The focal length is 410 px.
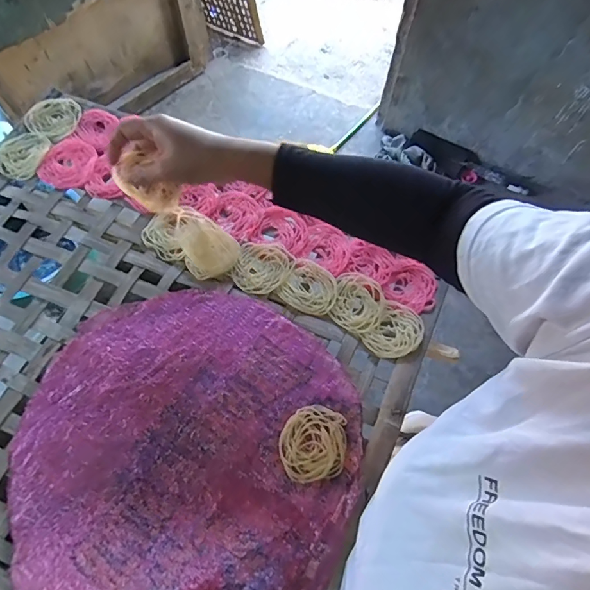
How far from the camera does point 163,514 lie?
39.0 cm

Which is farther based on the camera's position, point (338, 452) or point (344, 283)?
point (344, 283)

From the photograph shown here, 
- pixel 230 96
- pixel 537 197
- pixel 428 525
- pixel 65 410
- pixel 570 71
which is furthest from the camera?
pixel 230 96

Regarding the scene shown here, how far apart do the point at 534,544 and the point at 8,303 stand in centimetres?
55.0

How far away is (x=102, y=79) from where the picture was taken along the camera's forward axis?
5.191 ft

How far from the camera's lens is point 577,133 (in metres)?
1.406

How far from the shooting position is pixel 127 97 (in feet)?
5.591

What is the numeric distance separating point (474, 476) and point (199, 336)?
0.314m

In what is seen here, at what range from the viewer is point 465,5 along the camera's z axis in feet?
4.062

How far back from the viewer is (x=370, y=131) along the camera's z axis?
1.721 m

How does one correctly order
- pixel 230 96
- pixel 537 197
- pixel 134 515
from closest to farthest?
pixel 134 515
pixel 537 197
pixel 230 96

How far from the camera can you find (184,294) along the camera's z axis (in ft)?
1.602

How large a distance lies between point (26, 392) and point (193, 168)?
304mm

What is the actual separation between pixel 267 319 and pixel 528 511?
31.9 cm

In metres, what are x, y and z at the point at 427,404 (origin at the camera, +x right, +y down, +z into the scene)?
(0.426, 0.351, 1.323)

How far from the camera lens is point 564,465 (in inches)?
8.09

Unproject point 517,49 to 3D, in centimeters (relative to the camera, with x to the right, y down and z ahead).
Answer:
(69.8, -77.2, 129.3)

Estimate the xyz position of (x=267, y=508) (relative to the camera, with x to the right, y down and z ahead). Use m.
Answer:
(-0.027, 0.205, 0.396)

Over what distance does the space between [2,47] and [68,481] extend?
1.404 metres

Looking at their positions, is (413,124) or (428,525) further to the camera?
(413,124)

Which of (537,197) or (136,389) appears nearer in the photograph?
(136,389)

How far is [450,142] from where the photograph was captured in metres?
1.621

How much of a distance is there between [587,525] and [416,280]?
33.9 cm
